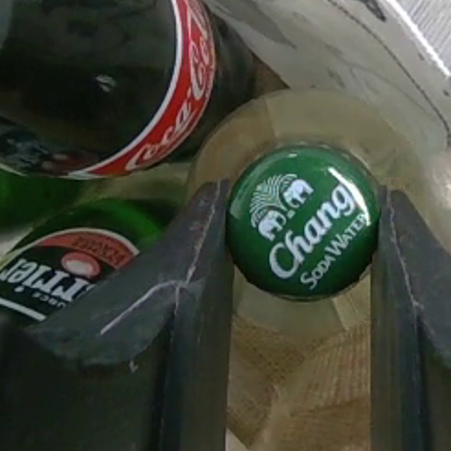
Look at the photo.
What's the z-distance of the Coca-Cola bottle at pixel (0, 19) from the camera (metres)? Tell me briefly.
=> 0.10 meters.
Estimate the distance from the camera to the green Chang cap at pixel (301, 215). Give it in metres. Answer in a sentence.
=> The green Chang cap at pixel (301, 215) sits about 0.12 meters away.
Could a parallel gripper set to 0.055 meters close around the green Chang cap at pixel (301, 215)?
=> yes
